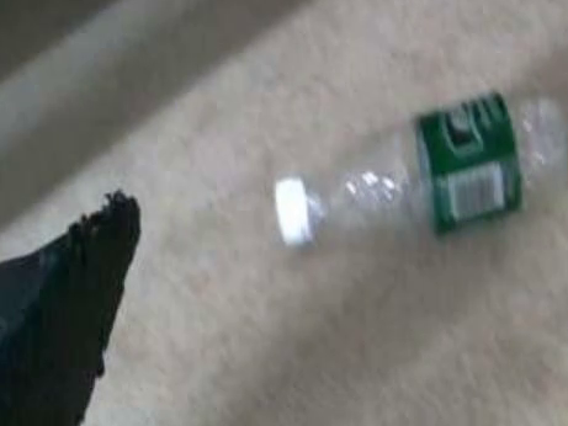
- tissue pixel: Tissue not visible.
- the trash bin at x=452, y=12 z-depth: Not visible.
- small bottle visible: Yes.
